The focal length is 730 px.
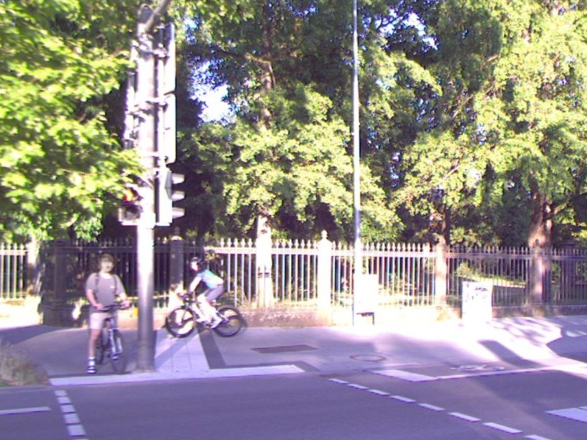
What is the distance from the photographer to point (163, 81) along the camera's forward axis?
12.1 metres

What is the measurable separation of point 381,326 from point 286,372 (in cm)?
596

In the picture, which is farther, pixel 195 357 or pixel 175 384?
pixel 195 357

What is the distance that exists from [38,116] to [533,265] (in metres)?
15.7

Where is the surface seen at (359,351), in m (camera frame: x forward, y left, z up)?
(13.48, -1.26, -2.37)

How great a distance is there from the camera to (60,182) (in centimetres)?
1045

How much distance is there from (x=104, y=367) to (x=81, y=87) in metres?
4.25

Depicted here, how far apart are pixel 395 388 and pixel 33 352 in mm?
6814

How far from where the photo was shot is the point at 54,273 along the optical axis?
19.0 meters

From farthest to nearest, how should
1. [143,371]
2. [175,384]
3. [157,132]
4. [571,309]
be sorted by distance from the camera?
[571,309]
[157,132]
[143,371]
[175,384]

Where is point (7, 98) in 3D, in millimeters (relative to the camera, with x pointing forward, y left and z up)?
(9107, 3408, 1394)

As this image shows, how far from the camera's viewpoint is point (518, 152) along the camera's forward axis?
2026 centimetres

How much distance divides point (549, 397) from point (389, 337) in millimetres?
7037

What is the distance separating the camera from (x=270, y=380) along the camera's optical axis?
10297mm

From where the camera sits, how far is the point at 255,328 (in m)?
16.2

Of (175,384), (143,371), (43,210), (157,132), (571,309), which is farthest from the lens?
(571,309)

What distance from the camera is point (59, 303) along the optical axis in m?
18.8

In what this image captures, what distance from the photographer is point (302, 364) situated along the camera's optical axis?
1218cm

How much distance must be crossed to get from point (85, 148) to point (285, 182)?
778 cm

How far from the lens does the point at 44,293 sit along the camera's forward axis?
64.9 ft

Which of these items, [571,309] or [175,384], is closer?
[175,384]

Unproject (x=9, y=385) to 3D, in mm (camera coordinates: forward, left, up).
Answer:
(9984, 3786, -2147)

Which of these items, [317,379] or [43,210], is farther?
[43,210]
